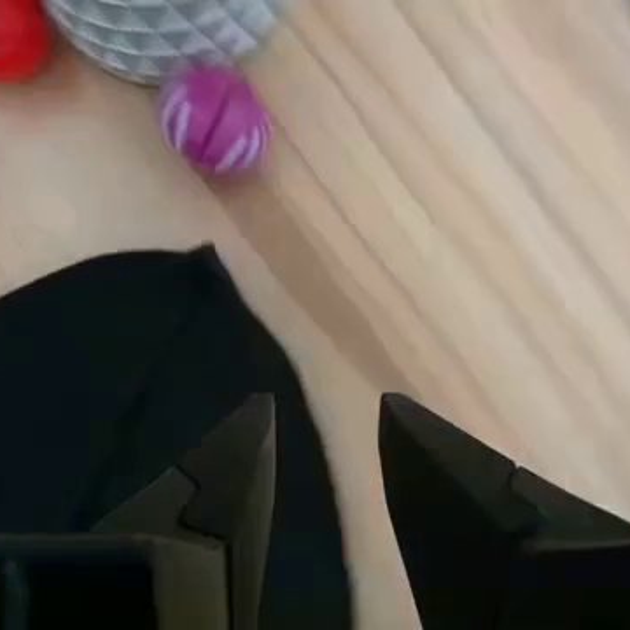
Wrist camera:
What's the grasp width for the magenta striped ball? 4.9 centimeters.
